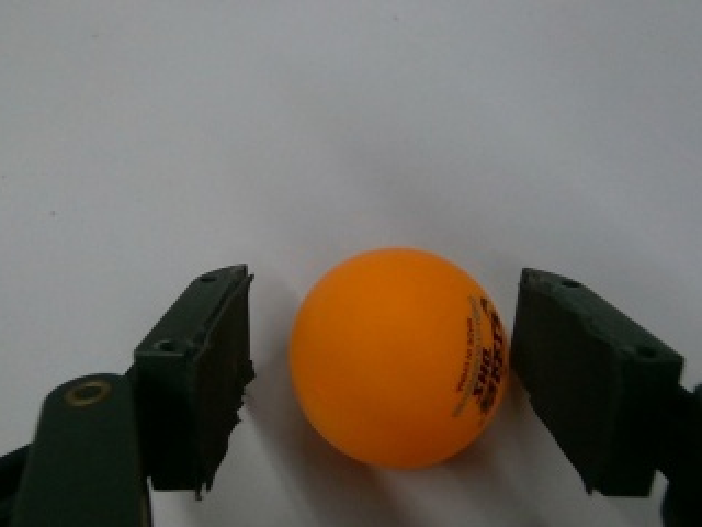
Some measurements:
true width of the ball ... 3.7 centimeters
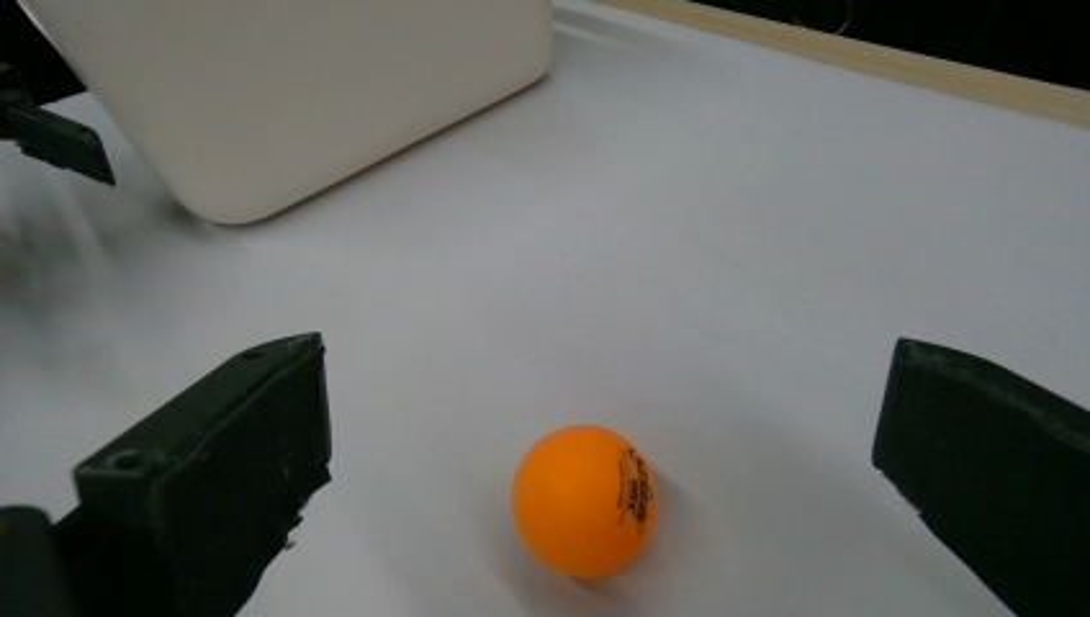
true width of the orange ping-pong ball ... 3.8 centimeters
